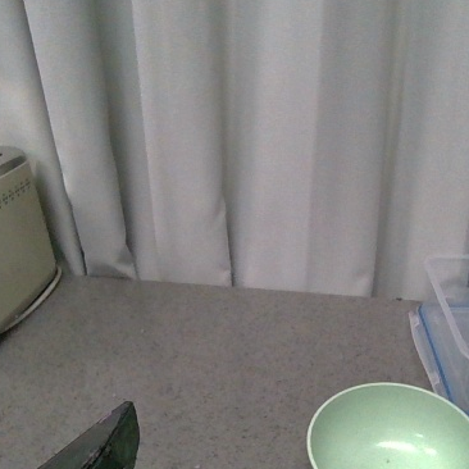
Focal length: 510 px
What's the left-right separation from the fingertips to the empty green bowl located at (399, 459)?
right by 7.8 cm
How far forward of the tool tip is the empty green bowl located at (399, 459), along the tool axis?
23.1 cm
